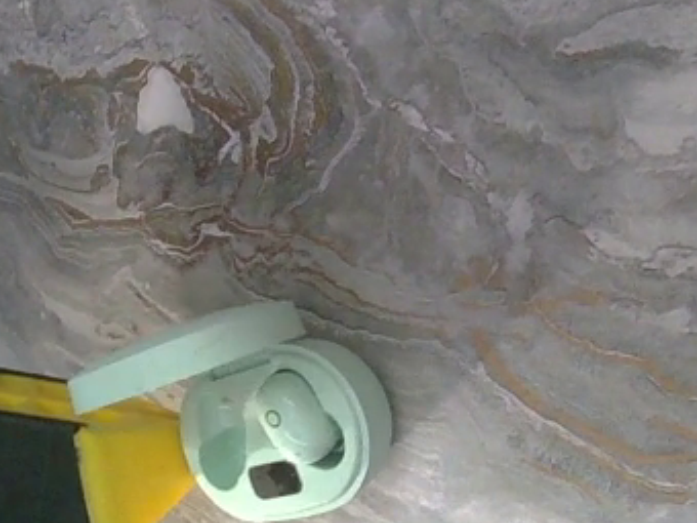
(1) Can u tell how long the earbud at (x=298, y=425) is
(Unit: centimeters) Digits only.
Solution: 2.2
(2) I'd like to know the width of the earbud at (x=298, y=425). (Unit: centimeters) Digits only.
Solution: 1.4
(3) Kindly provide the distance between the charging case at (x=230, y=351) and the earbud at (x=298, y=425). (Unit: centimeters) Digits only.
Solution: 2.9
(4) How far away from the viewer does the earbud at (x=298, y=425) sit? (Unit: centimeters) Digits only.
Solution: 18.1
